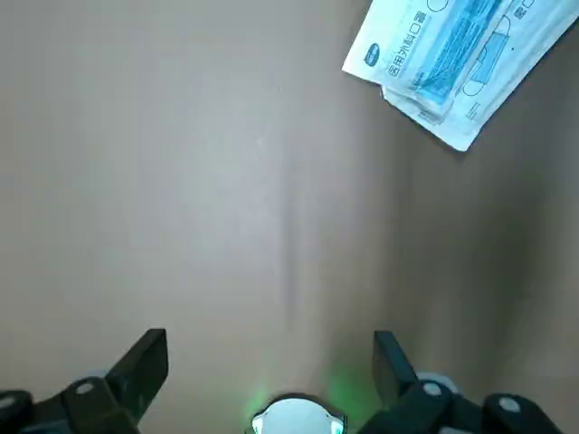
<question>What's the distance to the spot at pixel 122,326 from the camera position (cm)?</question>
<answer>Maybe 65.7cm.</answer>
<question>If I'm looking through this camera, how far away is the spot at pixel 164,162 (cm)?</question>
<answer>Looks like 52.7cm.</answer>
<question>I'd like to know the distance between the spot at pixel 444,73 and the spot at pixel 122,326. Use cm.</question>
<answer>Roughly 67.7cm.</answer>
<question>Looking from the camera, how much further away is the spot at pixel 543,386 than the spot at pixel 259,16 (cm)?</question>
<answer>The spot at pixel 543,386 sits 21.0cm further back.</answer>
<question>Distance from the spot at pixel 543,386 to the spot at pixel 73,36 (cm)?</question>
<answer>Around 96.6cm, point to point.</answer>
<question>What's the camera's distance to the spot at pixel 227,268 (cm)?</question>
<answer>Depth: 59.2cm.</answer>
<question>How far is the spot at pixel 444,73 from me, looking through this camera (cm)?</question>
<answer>Looks like 44.3cm.</answer>
